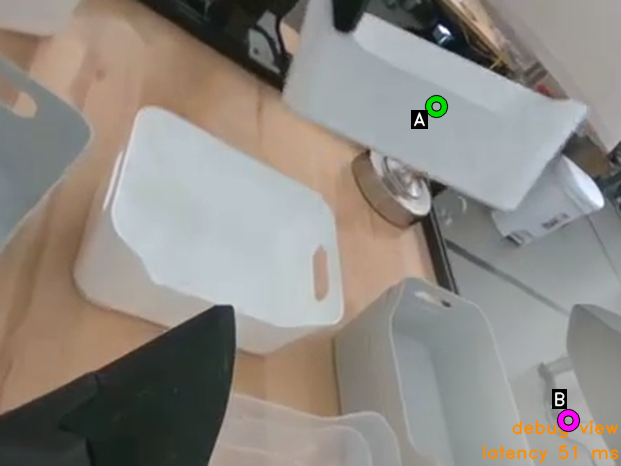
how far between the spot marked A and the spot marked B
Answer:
272.5 cm
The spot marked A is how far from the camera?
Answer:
33.3 cm
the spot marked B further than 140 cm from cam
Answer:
yep
